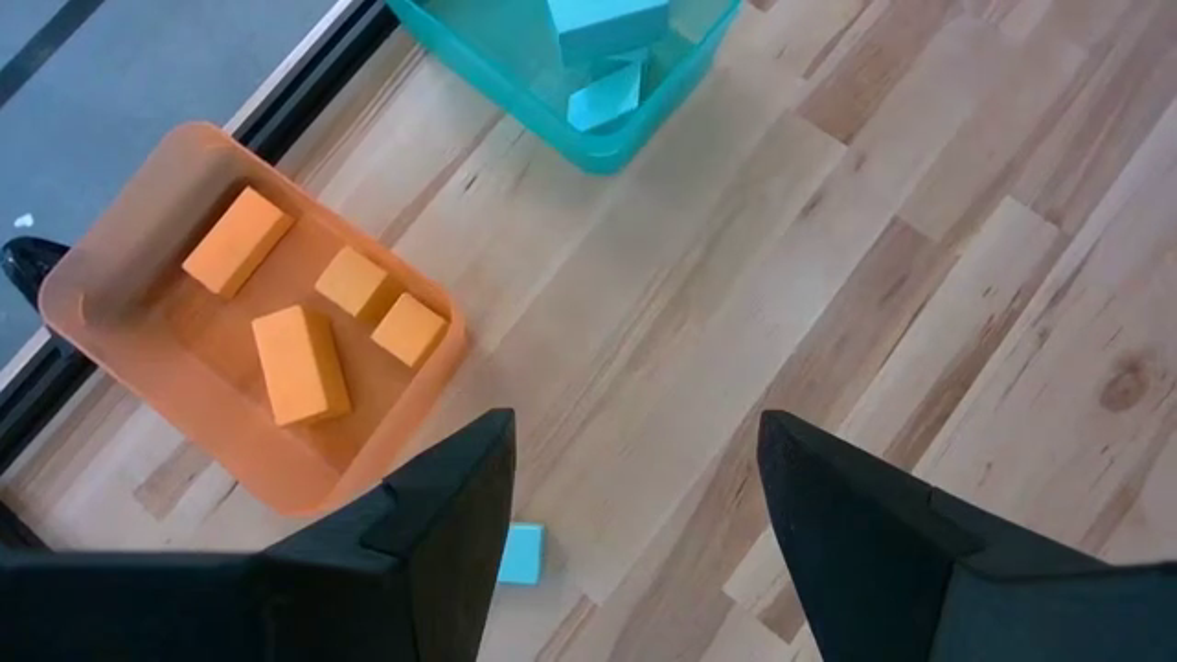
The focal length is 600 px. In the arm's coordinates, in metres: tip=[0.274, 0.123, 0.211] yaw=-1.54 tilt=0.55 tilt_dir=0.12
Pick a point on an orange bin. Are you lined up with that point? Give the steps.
Orange bin: pixel (111, 331)
Where the gripper would land: (636, 451)
Offset right in the picture ~ -0.287 m
Offset up in the picture ~ 0.064 m
Picture right, in the arm's axes = (cos(yaw), sin(yaw)) = (cos(-1.54), sin(-1.54)) = (0.031, -1.000)
Picture up, in the arm's axes = (-sin(yaw), cos(yaw)) = (1.000, 0.031)
Move = offset right * picture right + offset up * picture up = -0.287 * (0.031, -1.000) + 0.064 * (1.000, 0.031) = (0.055, 0.289) m
Target = tip + move = (0.274, 0.123) + (0.055, 0.289) = (0.329, 0.412) m
Distance to move = sqrt(0.055**2 + 0.289**2) = 0.294 m
Lined up (within 0.02 m)? 0.294 >= 0.02, so no
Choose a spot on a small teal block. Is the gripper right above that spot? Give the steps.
Small teal block: pixel (521, 550)
Where the gripper would land: (636, 451)
Offset right in the picture ~ -0.062 m
Offset up in the picture ~ -0.051 m
Picture right, in the arm's axes = (cos(yaw), sin(yaw)) = (cos(-1.54), sin(-1.54)) = (0.031, -1.000)
Picture up, in the arm's axes = (-sin(yaw), cos(yaw)) = (1.000, 0.031)
Move = offset right * picture right + offset up * picture up = -0.062 * (0.031, -1.000) + (-0.051) * (1.000, 0.031) = (-0.053, 0.060) m
Target = tip + move = (0.274, 0.123) + (-0.053, 0.060) = (0.221, 0.183) m
Distance to move = sqrt((-0.053)**2 + 0.060**2) = 0.080 m
Lined up (within 0.02 m)? 0.080 >= 0.02, so no
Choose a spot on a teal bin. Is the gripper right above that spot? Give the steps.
Teal bin: pixel (572, 135)
Where the gripper would land: (636, 451)
Offset right in the picture ~ -0.030 m
Offset up in the picture ~ 0.157 m
Picture right, in the arm's axes = (cos(yaw), sin(yaw)) = (cos(-1.54), sin(-1.54)) = (0.031, -1.000)
Picture up, in the arm's axes = (-sin(yaw), cos(yaw)) = (1.000, 0.031)
Move = offset right * picture right + offset up * picture up = -0.030 * (0.031, -1.000) + 0.157 * (1.000, 0.031) = (0.156, 0.035) m
Target = tip + move = (0.274, 0.123) + (0.156, 0.035) = (0.430, 0.158) m
Distance to move = sqrt(0.156**2 + 0.035**2) = 0.160 m
Lined up (within 0.02 m)? 0.160 >= 0.02, so no
